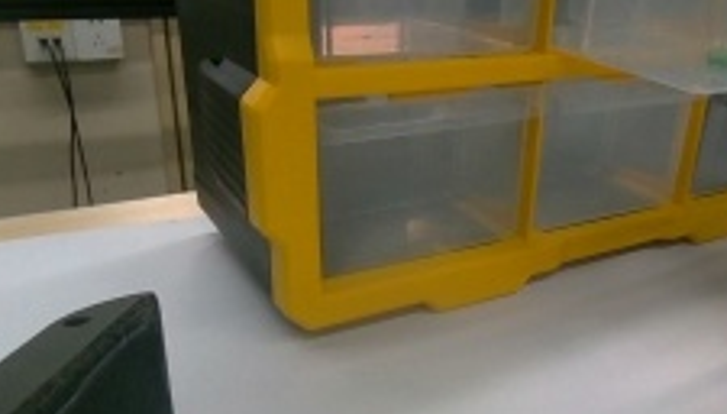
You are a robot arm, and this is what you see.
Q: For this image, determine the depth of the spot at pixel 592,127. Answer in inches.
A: It's about 14.5 inches away.
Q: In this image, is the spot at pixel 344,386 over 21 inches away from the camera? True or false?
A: false
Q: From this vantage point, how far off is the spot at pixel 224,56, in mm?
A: Approximately 326 millimeters.
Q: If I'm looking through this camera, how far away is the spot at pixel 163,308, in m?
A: I'd estimate 0.353 meters.
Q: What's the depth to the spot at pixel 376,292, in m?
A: Roughly 0.324 meters.
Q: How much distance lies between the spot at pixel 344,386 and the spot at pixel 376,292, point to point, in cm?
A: Close to 5.2 centimeters.
